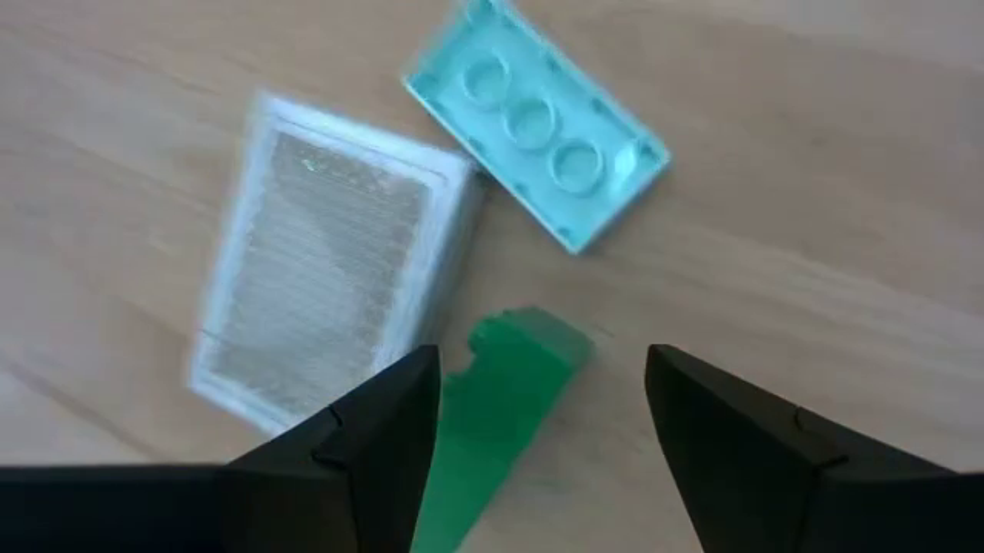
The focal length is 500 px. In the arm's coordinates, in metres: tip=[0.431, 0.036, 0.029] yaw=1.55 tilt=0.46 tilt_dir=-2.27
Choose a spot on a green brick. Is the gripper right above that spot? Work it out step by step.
Green brick: at (500, 403)
Spot straight below the gripper: (541, 363)
Error right in the picture ≈ -0.008 m
Error up in the picture ≈ -0.009 m
Picture right, in the arm's axes = (cos(yaw), sin(yaw)) = (cos(1.55), sin(1.55)) = (0.021, 1.000)
Picture up, in the arm's axes = (-sin(yaw), cos(yaw)) = (-1.000, 0.021)
Move = error right × picture right + error up × picture up = -0.008 × (0.021, 1.000) + (-0.009) × (-1.000, 0.021) = (0.009, -0.008) m
Target = tip + move = (0.431, 0.036) + (0.009, -0.008) = (0.440, 0.028) m
Distance to move = √(0.009² + (-0.008)²) = 0.012 m
Lined up (within 0.02 m)? 0.012 < 0.02, so yes
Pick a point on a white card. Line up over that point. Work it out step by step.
White card: at (331, 277)
Spot straight below the gripper: (541, 363)
Error right in the picture ≈ -0.061 m
Error up in the picture ≈ 0.017 m
Picture right, in the arm's axes = (cos(yaw), sin(yaw)) = (cos(1.55), sin(1.55)) = (0.021, 1.000)
Picture up, in the arm's axes = (-sin(yaw), cos(yaw)) = (-1.000, 0.021)
Move = error right × picture right + error up × picture up = -0.061 × (0.021, 1.000) + 0.017 × (-1.000, 0.021) = (-0.018, -0.061) m
Target = tip + move = (0.431, 0.036) + (-0.018, -0.061) = (0.413, -0.025) m
Distance to move = √((-0.018)² + (-0.061)²) = 0.064 m
Already lined up (within 0.02 m)? 0.064 ≥ 0.02, so no
